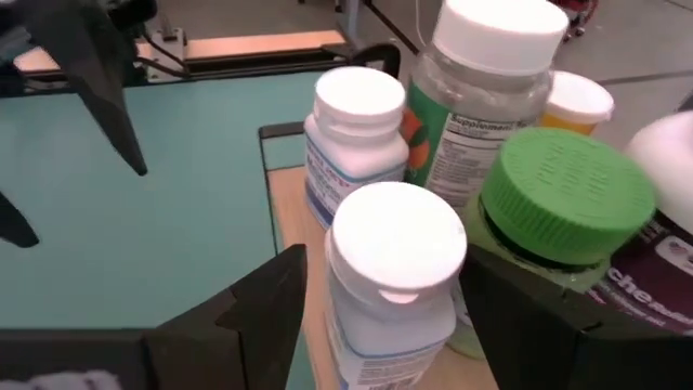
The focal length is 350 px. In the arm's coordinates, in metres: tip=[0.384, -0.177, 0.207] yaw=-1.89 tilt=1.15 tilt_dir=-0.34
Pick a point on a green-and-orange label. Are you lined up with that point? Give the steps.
Green-and-orange label: pixel (430, 127)
Where the gripper would land if it went straight down: (381, 256)
Offset right in the picture ≈ 0.025 m
Offset up in the picture ≈ 0.070 m
Picture right, in the arm's axes = (cos(yaw), sin(yaw)) = (cos(-1.89), sin(-1.89)) = (-0.314, -0.949)
Picture up, in the arm's axes = (-sin(yaw), cos(yaw)) = (0.949, -0.314)
Move = offset right × picture right + offset up × picture up = 0.025 × (-0.314, -0.949) + 0.070 × (0.949, -0.314) = (0.059, -0.046) m
Target = tip + move = (0.384, -0.177) + (0.059, -0.046) = (0.443, -0.223) m
Length of the move = √(0.059² + (-0.046)²) = 0.075 m
Lined up (within 0.02 m)? 0.075 ≥ 0.02, so no
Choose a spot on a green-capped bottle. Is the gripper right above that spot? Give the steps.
Green-capped bottle: pixel (563, 206)
Where the gripper would land if it went straight down: (381, 256)
Offset right in the picture ≈ 0.046 m
Offset up in the picture ≈ 0.001 m
Picture right, in the arm's axes = (cos(yaw), sin(yaw)) = (cos(-1.89), sin(-1.89)) = (-0.314, -0.949)
Picture up, in the arm's axes = (-sin(yaw), cos(yaw)) = (0.949, -0.314)
Move = offset right × picture right + offset up × picture up = 0.046 × (-0.314, -0.949) + 0.001 × (0.949, -0.314) = (-0.013, -0.044) m
Target = tip + move = (0.384, -0.177) + (-0.013, -0.044) = (0.371, -0.221) m
Length of the move = √((-0.013)² + (-0.044)²) = 0.046 m
Lined up (within 0.02 m)? 0.046 ≥ 0.02, so no
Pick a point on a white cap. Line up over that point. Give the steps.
White cap: pixel (579, 103)
Where the gripper would land if it went straight down: (381, 256)
Offset right in the picture ≈ 0.116 m
Offset up in the picture ≈ 0.108 m
Picture right, in the arm's axes = (cos(yaw), sin(yaw)) = (cos(-1.89), sin(-1.89)) = (-0.314, -0.949)
Picture up, in the arm's axes = (-sin(yaw), cos(yaw)) = (0.949, -0.314)
Move = offset right × picture right + offset up × picture up = 0.116 × (-0.314, -0.949) + 0.108 × (0.949, -0.314) = (0.066, -0.144) m
Target = tip + move = (0.384, -0.177) + (0.066, -0.144) = (0.450, -0.321) m
Length of the move = √(0.066² + (-0.144)²) = 0.158 m
Lined up already (within 0.02 m)? 0.158 ≥ 0.02, so no
